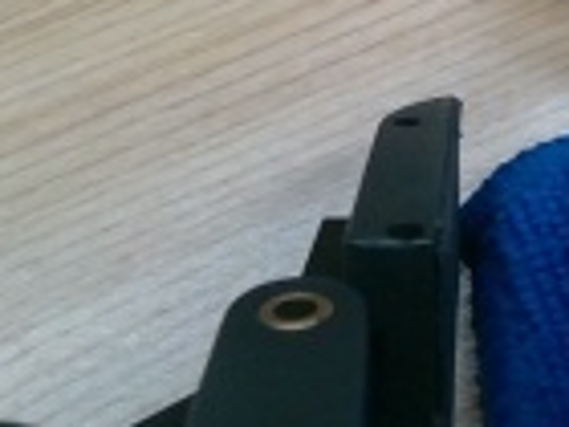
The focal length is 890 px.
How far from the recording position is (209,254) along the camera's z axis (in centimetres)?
11.6

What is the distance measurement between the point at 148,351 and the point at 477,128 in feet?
0.166

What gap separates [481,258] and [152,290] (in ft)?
0.142

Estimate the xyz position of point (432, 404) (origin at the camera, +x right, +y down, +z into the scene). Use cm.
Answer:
(1.3, 1.6, 7.6)

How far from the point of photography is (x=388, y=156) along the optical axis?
8.6 cm

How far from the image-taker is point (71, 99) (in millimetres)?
127

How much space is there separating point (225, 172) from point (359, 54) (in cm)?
2.5

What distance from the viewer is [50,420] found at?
0.109m

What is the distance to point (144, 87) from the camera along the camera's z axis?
0.417ft

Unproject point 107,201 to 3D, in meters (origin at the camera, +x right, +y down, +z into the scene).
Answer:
(-0.022, -0.002, 0.120)

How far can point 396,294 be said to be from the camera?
0.073m

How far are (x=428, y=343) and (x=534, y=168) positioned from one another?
28 millimetres

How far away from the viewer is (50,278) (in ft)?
0.383

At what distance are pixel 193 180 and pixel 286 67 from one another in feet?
0.069

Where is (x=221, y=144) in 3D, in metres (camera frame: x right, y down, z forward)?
(-0.008, -0.009, 0.122)

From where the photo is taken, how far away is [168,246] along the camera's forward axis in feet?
0.384

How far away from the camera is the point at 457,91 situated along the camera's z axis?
0.121 metres
